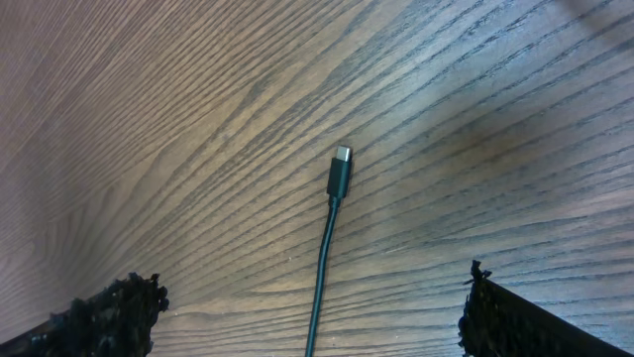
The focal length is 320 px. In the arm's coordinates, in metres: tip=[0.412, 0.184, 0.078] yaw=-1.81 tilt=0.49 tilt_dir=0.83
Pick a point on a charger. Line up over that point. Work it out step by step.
Charger: pixel (324, 247)
Spot straight below the gripper: (384, 213)
Gap right in the picture: about -0.033 m
Gap up in the picture: about -0.022 m
Picture right, in the arm's axes = (cos(yaw), sin(yaw)) = (cos(-1.81), sin(-1.81)) = (-0.237, -0.972)
Picture up, in the arm's axes = (-sin(yaw), cos(yaw)) = (0.972, -0.237)
Move = gap right * picture right + gap up * picture up = -0.033 * (-0.237, -0.972) + (-0.022) * (0.972, -0.237) = (-0.014, 0.037) m
Target = tip + move = (0.412, 0.184) + (-0.014, 0.037) = (0.398, 0.221) m
Length of the move = sqrt((-0.014)^2 + 0.037^2) = 0.040 m
Lined up to begin with (within 0.02 m)? 0.040 >= 0.02, so no
